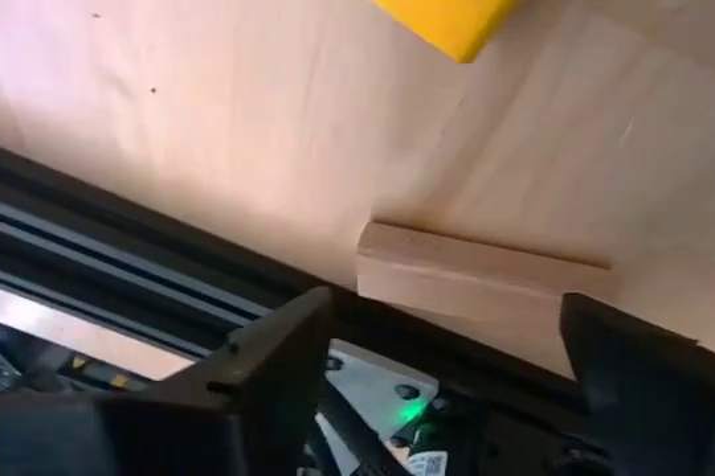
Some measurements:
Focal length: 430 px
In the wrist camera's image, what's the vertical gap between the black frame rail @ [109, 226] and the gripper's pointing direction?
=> 0.7cm up
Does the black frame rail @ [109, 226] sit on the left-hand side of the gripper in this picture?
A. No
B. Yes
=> B
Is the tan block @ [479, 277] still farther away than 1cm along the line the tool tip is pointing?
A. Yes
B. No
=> A
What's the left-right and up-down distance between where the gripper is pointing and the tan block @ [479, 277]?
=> 0.9cm to the right / 0.0cm up
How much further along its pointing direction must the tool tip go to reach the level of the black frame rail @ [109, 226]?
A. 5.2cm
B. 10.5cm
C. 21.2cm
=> A
